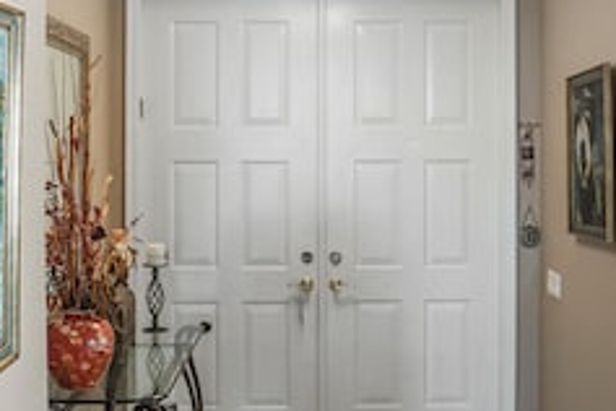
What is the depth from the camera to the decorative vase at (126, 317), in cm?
401.6
